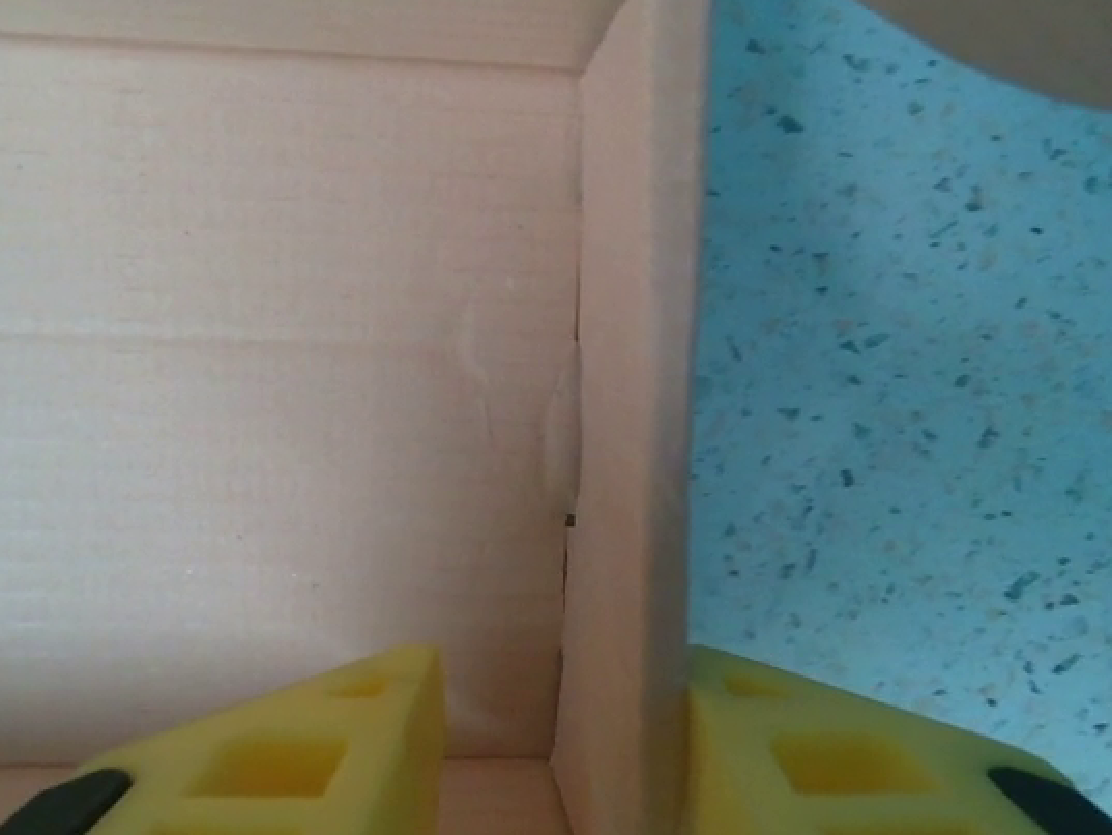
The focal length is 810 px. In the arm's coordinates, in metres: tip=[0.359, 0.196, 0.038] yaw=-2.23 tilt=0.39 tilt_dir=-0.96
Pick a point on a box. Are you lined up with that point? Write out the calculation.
Box: at (286, 187)
Spot straight below the gripper: (533, 613)
Error right in the picture: about -0.031 m
Error up in the picture: about 0.060 m
Picture right, in the arm's axes = (cos(yaw), sin(yaw)) = (cos(-2.23), sin(-2.23)) = (-0.612, -0.790)
Picture up, in the arm's axes = (-sin(yaw), cos(yaw)) = (0.790, -0.612)
Move = error right * picture right + error up * picture up = -0.031 * (-0.612, -0.790) + 0.060 * (0.790, -0.612) = (0.066, -0.012) m
Target = tip + move = (0.359, 0.196) + (0.066, -0.012) = (0.425, 0.184) m
Length of the move = sqrt(0.066^2 + (-0.012)^2) = 0.067 m
Lined up (within 0.02 m)? 0.067 >= 0.02, so no
